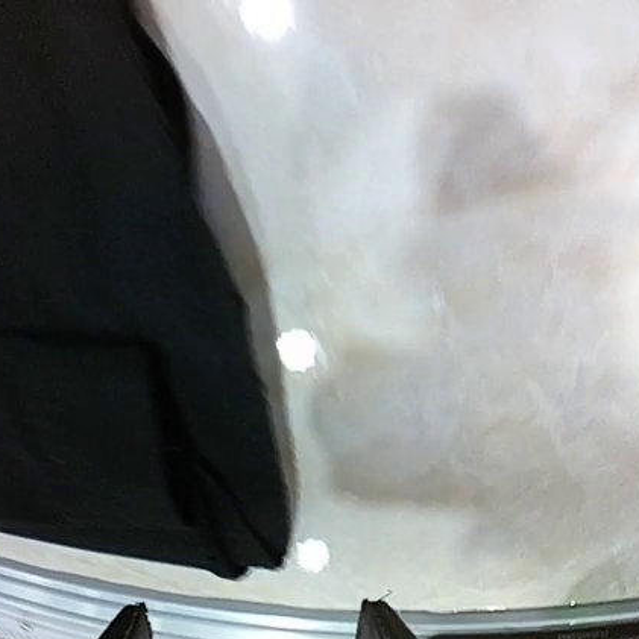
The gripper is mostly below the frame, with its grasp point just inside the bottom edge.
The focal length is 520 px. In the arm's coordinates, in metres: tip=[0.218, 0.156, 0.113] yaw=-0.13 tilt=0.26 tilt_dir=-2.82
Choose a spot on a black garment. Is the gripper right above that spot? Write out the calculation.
Black garment: pixel (5, 340)
Spot straight below the gripper: (319, 357)
Offset right in the picture ≈ -0.125 m
Offset up in the picture ≈ 0.002 m
Picture right, in the arm's axes = (cos(yaw), sin(yaw)) = (cos(-0.13), sin(-0.13)) = (0.992, -0.130)
Picture up, in the arm's axes = (-sin(yaw), cos(yaw)) = (0.130, 0.992)
Move = offset right · picture right + offset up · picture up = -0.125 · (0.992, -0.130) + 0.002 · (0.130, 0.992) = (-0.124, 0.018) m
Target = tip + move = (0.218, 0.156) + (-0.124, 0.018) = (0.094, 0.174) m
Length of the move = √((-0.124)² + 0.018²) = 0.125 m
Lined up (within 0.02 m)? 0.125 ≥ 0.02, so no
